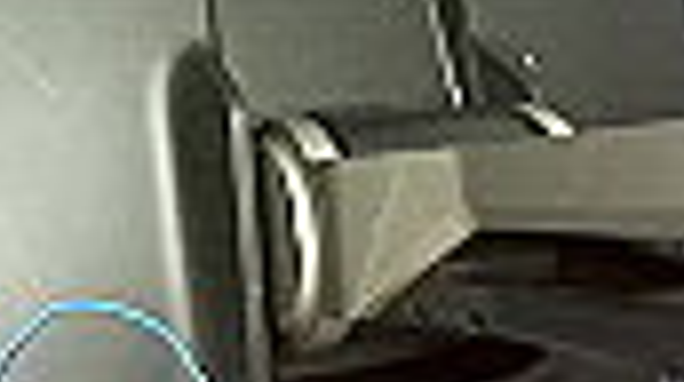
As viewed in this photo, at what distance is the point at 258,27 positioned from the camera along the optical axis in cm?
47.4

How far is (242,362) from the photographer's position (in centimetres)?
38.4

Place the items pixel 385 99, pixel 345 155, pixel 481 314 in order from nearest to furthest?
pixel 481 314 < pixel 345 155 < pixel 385 99

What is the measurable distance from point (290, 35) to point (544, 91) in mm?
191

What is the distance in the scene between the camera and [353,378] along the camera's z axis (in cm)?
45.2

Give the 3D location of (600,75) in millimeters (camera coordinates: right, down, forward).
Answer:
(194, -88, 561)

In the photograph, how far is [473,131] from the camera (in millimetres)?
386

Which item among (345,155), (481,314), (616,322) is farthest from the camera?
(345,155)

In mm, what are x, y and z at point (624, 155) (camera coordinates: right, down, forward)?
(79, -10, 212)

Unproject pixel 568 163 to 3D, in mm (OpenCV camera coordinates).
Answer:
(69, -9, 228)

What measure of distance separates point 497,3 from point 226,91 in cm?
23.9

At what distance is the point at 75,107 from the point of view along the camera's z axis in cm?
38.0

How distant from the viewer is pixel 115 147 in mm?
386

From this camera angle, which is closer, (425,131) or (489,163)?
(489,163)

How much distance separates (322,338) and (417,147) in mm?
105

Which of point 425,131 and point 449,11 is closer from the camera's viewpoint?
point 425,131

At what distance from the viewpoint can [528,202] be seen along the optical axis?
243 millimetres

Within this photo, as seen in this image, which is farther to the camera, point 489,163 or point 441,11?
point 441,11

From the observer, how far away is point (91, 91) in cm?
38.5

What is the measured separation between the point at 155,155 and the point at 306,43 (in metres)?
0.15

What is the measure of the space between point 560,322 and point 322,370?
0.23m

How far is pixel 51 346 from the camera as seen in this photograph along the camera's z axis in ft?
1.16

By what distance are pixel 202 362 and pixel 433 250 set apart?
16.5cm
